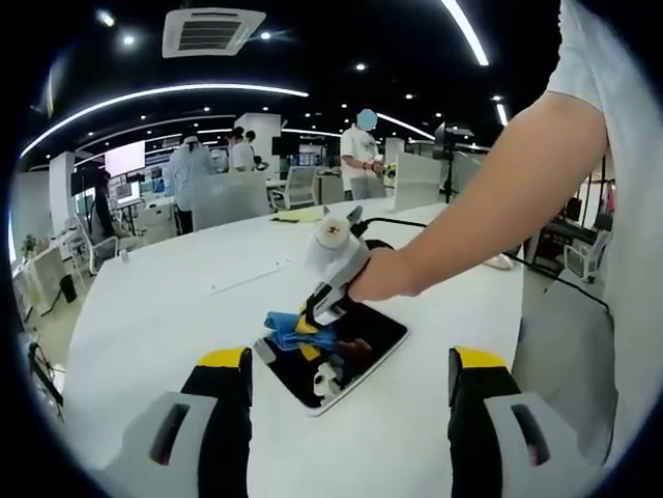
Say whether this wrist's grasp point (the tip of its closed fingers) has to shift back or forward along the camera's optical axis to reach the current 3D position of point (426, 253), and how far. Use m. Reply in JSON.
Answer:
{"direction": "forward", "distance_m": 0.098}

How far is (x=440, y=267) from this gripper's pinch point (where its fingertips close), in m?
0.14

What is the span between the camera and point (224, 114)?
177.12 inches

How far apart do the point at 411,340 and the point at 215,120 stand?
22.977ft

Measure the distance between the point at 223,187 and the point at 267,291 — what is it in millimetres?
847

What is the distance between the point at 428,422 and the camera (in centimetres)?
20.5

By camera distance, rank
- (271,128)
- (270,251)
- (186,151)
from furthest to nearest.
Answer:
(271,128)
(186,151)
(270,251)

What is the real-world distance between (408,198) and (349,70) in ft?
11.53

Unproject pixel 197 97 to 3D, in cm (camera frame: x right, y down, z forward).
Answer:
(-334.2, -354.2, 313.0)

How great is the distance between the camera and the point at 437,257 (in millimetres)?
215

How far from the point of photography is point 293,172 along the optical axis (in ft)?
8.64

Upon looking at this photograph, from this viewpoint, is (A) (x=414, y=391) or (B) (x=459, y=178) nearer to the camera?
(A) (x=414, y=391)

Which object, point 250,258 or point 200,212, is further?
point 200,212

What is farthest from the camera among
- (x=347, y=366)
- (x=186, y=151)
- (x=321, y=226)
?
(x=186, y=151)

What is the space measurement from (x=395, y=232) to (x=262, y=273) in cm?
58.3

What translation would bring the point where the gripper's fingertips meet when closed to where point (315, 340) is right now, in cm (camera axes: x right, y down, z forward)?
(-4.6, 8.9, 20.9)

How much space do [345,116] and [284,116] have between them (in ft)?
5.78

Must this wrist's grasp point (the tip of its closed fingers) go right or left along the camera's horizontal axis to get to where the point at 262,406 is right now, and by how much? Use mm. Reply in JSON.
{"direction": "left", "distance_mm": 106}

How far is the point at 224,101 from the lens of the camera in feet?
12.42

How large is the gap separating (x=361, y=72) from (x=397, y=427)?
15.282ft

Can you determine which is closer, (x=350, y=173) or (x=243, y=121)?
(x=350, y=173)

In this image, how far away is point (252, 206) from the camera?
1154 mm

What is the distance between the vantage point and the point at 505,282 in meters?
0.53

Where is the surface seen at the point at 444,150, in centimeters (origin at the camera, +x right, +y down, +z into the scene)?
(112.5, -116.6, 211.1)

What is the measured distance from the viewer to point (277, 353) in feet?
1.02

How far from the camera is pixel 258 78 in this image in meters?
3.02

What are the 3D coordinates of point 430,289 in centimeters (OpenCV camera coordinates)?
(20.8, 8.7, 50.7)
